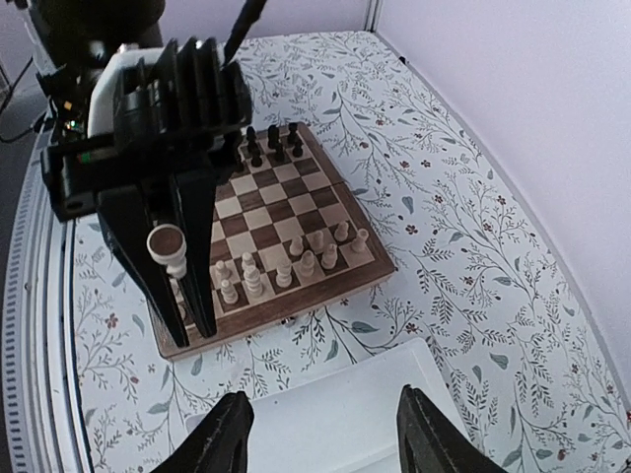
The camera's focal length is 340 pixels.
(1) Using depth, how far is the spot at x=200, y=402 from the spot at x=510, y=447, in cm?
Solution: 36.8 cm.
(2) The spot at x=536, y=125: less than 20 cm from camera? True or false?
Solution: False.
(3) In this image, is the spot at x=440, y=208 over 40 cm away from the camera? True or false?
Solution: True.
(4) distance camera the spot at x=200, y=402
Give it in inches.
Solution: 12.4 in.
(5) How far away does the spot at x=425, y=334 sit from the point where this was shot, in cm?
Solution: 37.9 cm.
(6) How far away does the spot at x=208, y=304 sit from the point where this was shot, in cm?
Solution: 15.0 cm.
